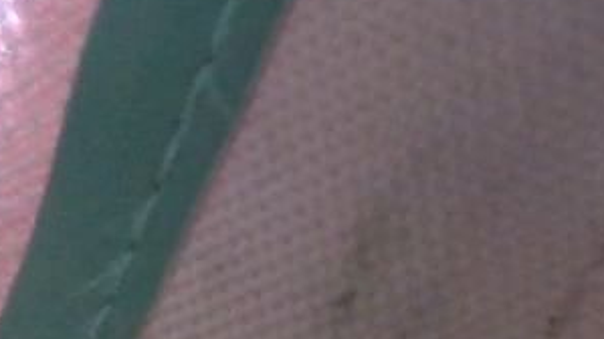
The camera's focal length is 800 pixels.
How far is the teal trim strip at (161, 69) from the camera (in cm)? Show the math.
Actual size ≈ 1.4 cm
Opposite edges: (87, 40), (243, 102)
Size in pixels = √((243 - 87)² + (102 - 40)²) = 168 px
Distance from the camera = focal length · actual size / size in pixels = 800 · 1.4 / 168 = 6.7 cm
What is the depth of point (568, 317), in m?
0.062
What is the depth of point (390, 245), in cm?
6.4
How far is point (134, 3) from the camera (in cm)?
6.6
